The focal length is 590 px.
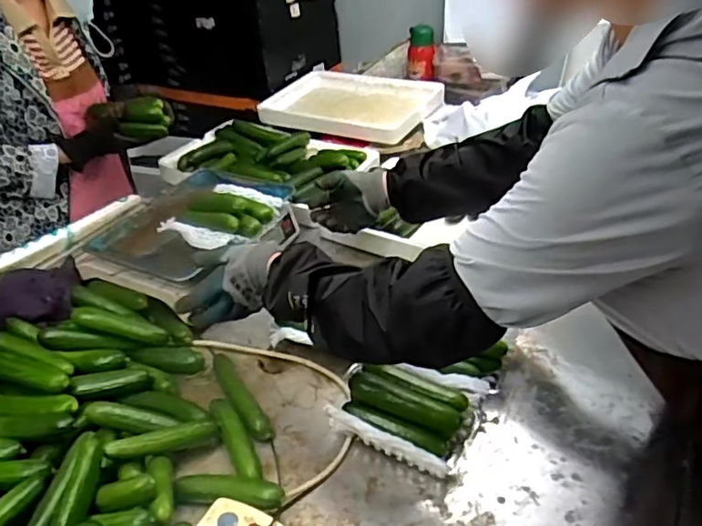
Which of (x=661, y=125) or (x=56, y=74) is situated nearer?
(x=661, y=125)

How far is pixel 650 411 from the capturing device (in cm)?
78.4

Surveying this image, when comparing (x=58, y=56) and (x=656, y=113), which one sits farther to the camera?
(x=58, y=56)

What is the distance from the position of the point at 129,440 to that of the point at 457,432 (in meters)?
0.408

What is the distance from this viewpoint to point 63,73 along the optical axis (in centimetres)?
111.5

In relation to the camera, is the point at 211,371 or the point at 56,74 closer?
the point at 211,371

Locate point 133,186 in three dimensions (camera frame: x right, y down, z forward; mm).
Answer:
(-510, -180, 1358)

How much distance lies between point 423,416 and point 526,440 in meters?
0.146

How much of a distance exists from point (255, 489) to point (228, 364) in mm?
211

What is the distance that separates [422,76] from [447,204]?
40.47 inches

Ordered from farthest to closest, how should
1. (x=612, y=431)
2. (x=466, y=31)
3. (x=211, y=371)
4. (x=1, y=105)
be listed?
(x=466, y=31) → (x=1, y=105) → (x=211, y=371) → (x=612, y=431)

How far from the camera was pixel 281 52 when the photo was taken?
5.967 ft

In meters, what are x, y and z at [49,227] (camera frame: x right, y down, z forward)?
(-0.596, -0.069, 1.137)

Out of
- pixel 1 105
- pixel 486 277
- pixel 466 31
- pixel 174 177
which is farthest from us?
pixel 466 31

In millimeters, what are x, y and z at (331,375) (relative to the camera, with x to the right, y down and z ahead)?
(-28, 163, 859)

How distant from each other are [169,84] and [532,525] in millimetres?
1838

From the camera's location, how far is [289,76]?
1.873 metres

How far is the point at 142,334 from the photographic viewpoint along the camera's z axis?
86.5 cm

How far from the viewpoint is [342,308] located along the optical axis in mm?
636

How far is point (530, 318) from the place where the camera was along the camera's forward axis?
0.556 m

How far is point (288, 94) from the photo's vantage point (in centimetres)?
180.2

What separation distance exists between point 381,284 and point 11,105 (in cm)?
82.5

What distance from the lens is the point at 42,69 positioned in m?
1.068
